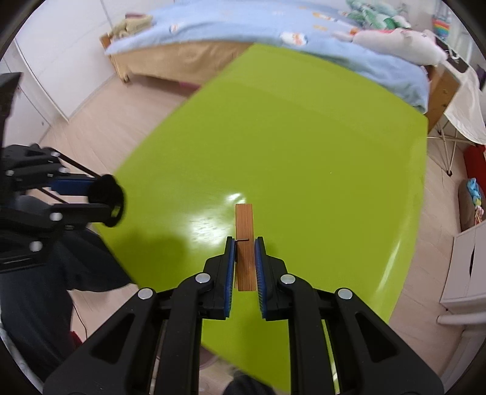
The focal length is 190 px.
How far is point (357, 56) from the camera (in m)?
0.30
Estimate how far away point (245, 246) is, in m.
0.12
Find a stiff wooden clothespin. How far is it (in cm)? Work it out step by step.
Pixel: (244, 243)
Edge pixels: (241, 203), (246, 291)
Span in the image = √((246 − 241)² + (291 − 203)²) = 88 px
Physical span ≈ 6.0 cm
Depth = focal length × physical span / span in the image = 190 × 6.0 / 88 = 13.0 cm
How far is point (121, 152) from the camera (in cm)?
81.7
